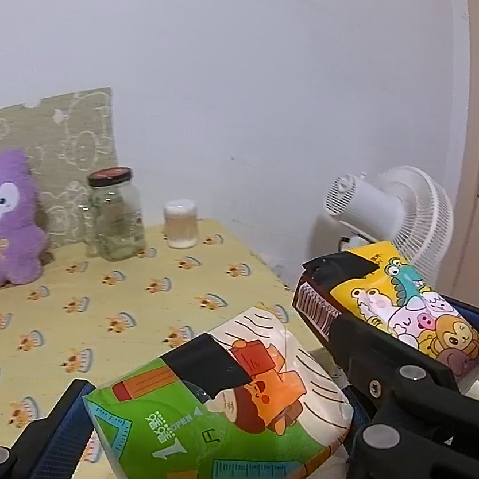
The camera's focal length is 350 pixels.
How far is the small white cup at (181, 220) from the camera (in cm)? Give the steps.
Real size ≈ 8.1 cm
Endpoints: (181, 200), (181, 248)
Size in pixels = 248 − 200 = 48 px
Depth = focal length × real size ÷ size in pixels = 350 × 8.1 ÷ 48 = 59.1 cm
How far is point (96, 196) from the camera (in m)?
0.51
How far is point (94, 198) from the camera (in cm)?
50.8
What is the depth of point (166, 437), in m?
0.09
